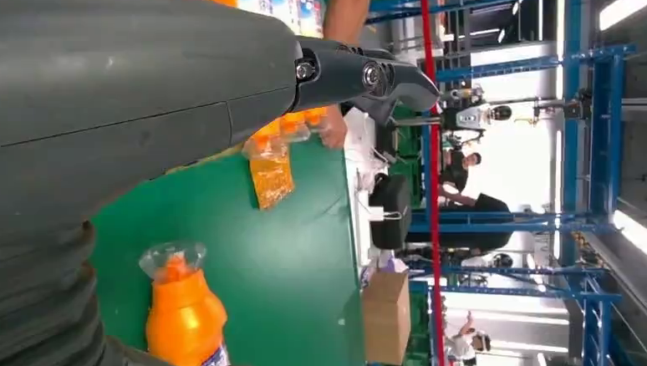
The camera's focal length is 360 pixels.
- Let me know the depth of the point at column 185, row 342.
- 356 mm
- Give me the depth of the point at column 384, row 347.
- 1071 mm
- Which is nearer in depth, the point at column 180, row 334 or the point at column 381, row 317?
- the point at column 180, row 334
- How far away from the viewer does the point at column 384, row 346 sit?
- 1070 mm
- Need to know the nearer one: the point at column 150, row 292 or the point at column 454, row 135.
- the point at column 150, row 292
